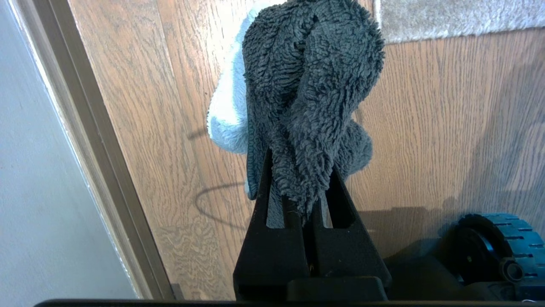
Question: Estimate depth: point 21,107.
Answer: 30.5 cm

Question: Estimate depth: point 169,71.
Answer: 40.1 cm

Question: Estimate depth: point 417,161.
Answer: 45.5 cm

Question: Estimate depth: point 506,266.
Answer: 37.9 cm

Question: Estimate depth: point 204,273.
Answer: 56.6 cm

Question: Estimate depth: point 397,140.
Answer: 44.0 cm

